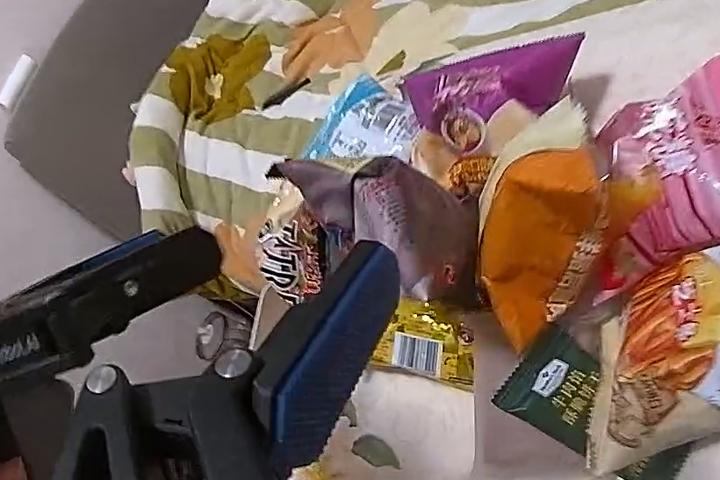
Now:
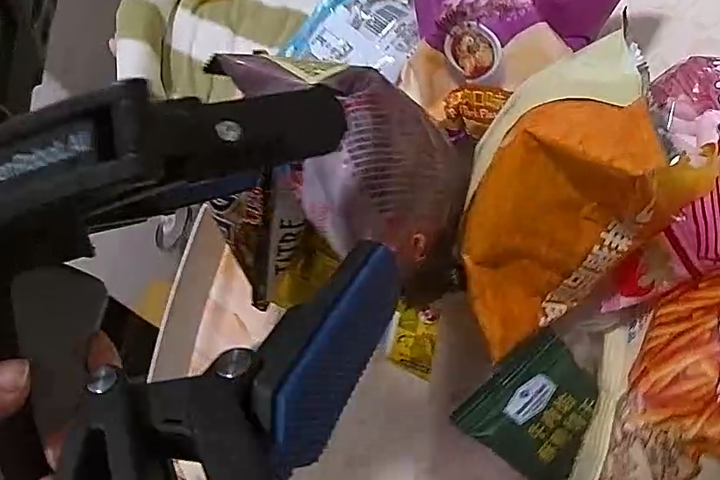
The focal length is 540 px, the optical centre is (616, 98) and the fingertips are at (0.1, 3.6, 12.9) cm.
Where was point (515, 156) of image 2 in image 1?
[505, 199]
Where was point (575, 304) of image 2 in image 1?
[572, 302]
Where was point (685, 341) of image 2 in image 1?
[652, 310]
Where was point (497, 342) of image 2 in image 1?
[518, 338]
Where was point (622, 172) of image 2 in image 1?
[573, 192]
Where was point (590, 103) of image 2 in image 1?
[550, 153]
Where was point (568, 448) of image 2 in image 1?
[585, 411]
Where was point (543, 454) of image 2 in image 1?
[567, 418]
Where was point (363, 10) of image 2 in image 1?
[369, 111]
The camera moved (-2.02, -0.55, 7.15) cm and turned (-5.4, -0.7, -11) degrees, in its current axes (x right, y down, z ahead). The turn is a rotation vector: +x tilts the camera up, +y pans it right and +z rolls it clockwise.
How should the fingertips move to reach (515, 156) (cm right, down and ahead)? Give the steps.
Same point in image 1: (505, 199)
Lens distortion: small
With the camera's turn undone = (505, 199) rotated by (5.4, 0.7, 11) degrees = (501, 125)
Disparity in y = 125 − 156 = -31 px
Pixels from centre = 125 − 98 = 27 px
Depth = (focal length × move down − pixels from centre × move ahead) / disparity = (540 × (-0.55) − 27 × 7.15) / (-31) = (-297 − 193.05) / (-31) = -490.05 / (-31) = 15.8 cm
Right of the camera = (x − centre x) × depth / focal length = (515 − 616) × 15.8 / 540 = -3.0 cm
Down from the camera = (y − centre y) × depth / focal length = (156 − 98) × 15.8 / 540 = 1.7 cm
Offset = (right, down, depth) − fingertips = (-3.0, 1.7, 15.8) − (0.1, 3.6, 12.9) = (-3.1, -1.9, 2.9) cm
Between the fingers? no
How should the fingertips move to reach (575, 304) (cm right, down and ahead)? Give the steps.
Same point in image 1: (572, 302)
Lens distortion: small
With the camera's turn undone = (572, 302) rotated by (5.4, 0.7, 11) degrees = (548, 235)
Disparity in y = 235 − 304 = -69 px
Pixels from centre = 235 − 98 = 137 px
Depth = (focal length × move down − pixels from centre × move ahead) / disparity = (540 × (-0.55) − 137 × 7.15) / (-69) = (-297 − 979.55) / (-69) = -1276.55 / (-69) = 18.5 cm
Right of the camera ≈ -1.5 cm
Down from the camera ≈ 7.5 cm
Offset = (right, down, depth) − fingertips = (-1.5, 7.5, 18.5) − (0.1, 3.6, 12.9) = (-1.6, 3.9, 5.6) cm
Between the fingers? no
